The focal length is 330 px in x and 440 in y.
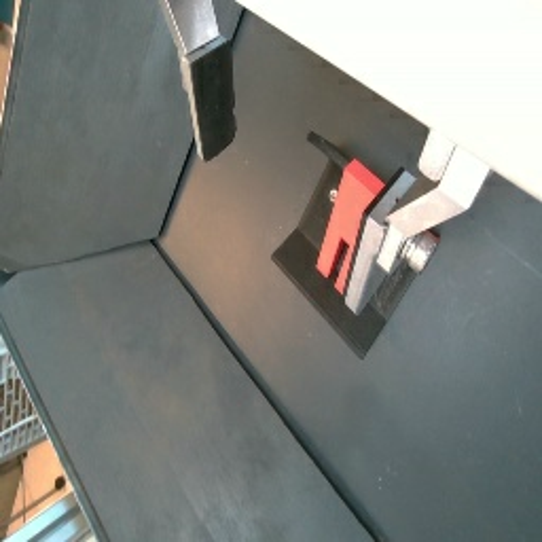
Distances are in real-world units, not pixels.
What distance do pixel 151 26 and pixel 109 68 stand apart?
0.06m

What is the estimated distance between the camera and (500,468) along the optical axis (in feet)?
0.95

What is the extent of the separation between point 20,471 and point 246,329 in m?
2.35

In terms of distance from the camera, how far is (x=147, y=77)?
0.39m

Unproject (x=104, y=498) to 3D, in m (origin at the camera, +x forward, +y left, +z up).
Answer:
(0.360, 0.176, -0.188)

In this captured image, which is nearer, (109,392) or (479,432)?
(479,432)

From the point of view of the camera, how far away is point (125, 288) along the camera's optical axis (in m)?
0.46

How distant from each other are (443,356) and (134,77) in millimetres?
409

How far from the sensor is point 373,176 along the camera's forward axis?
261mm

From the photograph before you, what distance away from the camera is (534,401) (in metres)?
0.28

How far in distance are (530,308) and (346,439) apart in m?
0.20

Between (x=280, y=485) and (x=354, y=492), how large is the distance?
0.08 metres

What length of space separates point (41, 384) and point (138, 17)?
13.67 inches

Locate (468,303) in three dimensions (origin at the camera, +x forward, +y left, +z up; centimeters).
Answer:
(29.4, -18.3, -2.2)

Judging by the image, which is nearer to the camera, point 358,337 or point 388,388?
point 358,337

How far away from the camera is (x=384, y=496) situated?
0.34m

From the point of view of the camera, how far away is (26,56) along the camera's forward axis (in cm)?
37.1

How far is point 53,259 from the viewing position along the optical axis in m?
0.47

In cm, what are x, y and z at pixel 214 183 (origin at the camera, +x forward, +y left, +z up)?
(42.5, 6.4, 8.5)

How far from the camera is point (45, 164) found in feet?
1.37

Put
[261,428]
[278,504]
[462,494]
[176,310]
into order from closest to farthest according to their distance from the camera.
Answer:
[462,494] → [278,504] → [261,428] → [176,310]

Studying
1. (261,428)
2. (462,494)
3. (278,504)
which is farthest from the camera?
(261,428)

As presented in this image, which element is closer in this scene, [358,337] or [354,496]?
[358,337]
